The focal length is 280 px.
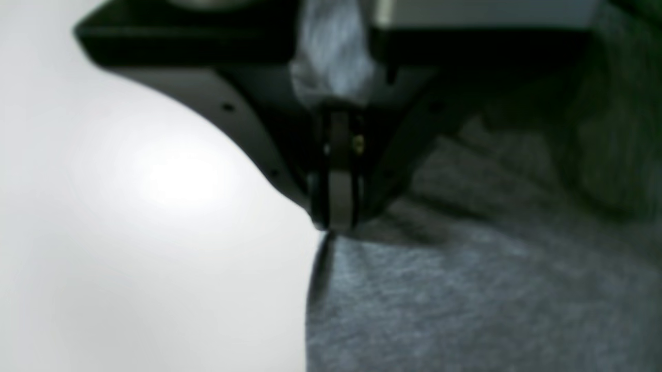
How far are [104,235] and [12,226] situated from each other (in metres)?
0.059

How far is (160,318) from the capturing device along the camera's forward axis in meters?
0.124

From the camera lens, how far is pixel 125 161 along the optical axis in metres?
0.136

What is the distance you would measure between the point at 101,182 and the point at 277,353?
116mm

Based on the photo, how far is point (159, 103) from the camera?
138mm

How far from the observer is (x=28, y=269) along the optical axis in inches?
5.34

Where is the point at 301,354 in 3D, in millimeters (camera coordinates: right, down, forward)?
(-12, 69, 115)

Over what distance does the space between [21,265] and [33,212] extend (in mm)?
28

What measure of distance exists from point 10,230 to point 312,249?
0.524 feet

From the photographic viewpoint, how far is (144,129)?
13.7 centimetres

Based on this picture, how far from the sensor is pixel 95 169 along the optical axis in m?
0.137

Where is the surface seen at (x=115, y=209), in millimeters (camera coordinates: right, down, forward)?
(-102, 11, 133)

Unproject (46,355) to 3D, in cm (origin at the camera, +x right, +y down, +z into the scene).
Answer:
(-13.8, 8.2, 12.9)

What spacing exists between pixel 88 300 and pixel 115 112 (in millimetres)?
90

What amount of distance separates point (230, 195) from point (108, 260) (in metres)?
0.065

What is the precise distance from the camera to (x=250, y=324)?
119 mm

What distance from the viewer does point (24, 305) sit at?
0.134 metres

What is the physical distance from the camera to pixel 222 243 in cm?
12.5
